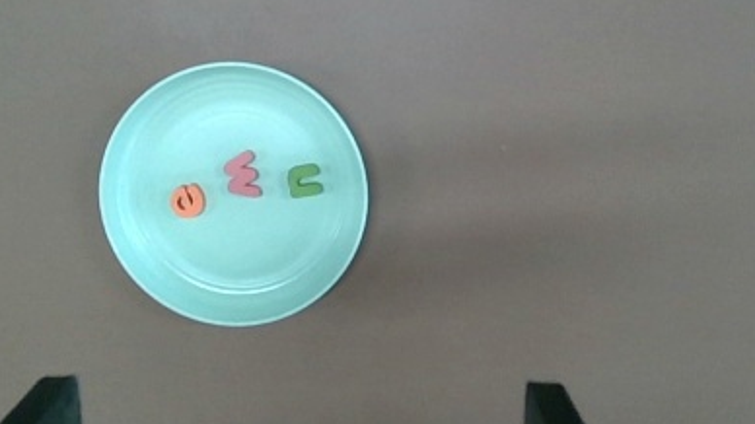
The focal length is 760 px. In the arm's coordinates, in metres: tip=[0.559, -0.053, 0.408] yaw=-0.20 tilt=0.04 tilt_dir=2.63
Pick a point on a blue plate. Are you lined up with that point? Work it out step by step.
Blue plate: at (230, 177)
Spot straight below the gripper: (357, 150)
Error right in the picture ≈ -0.096 m
Error up in the picture ≈ -0.023 m
Picture right, in the arm's axes = (cos(yaw), sin(yaw)) = (cos(-0.20), sin(-0.20)) = (0.980, -0.199)
Picture up, in the arm's axes = (-sin(yaw), cos(yaw)) = (0.199, 0.980)
Move = error right × picture right + error up × picture up = -0.096 × (0.980, -0.199) + (-0.023) × (0.199, 0.980) = (-0.099, -0.003) m
New position = tip + move = (0.559, -0.053) + (-0.099, -0.003) = (0.460, -0.056) m
Distance to move = √((-0.099)² + (-0.003)²) = 0.099 m
Lined up (within 0.02 m)? 0.099 ≥ 0.02, so no
